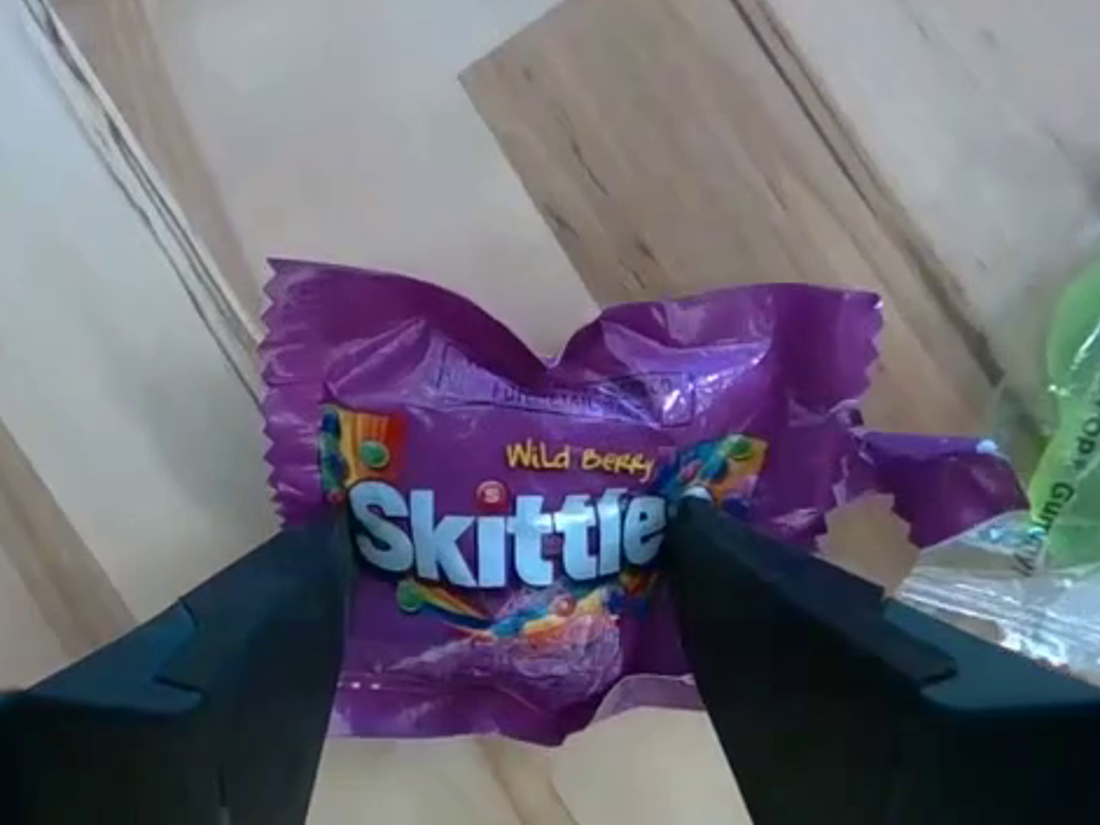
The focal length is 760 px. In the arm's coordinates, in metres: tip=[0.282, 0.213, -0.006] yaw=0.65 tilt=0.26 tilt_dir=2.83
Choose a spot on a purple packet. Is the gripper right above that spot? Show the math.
Purple packet: pixel (510, 463)
Going straight down, the gripper lands at: (517, 536)
Gap right in the picture ≈ -0.001 m
Gap up in the picture ≈ 0.014 m
Picture right, in the arm's axes = (cos(yaw), sin(yaw)) = (cos(0.65), sin(0.65)) = (0.796, 0.605)
Picture up, in the arm's axes = (-sin(yaw), cos(yaw)) = (-0.605, 0.796)
Move = gap right * picture right + gap up * picture up = -0.001 * (0.796, 0.605) + 0.014 * (-0.605, 0.796) = (-0.009, 0.011) m
New position = tip + move = (0.282, 0.213) + (-0.009, 0.011) = (0.273, 0.224) m
Length of the move = sqrt((-0.009)^2 + 0.011^2) = 0.014 m
Lined up (within 0.02 m)? 0.014 < 0.02, so yes
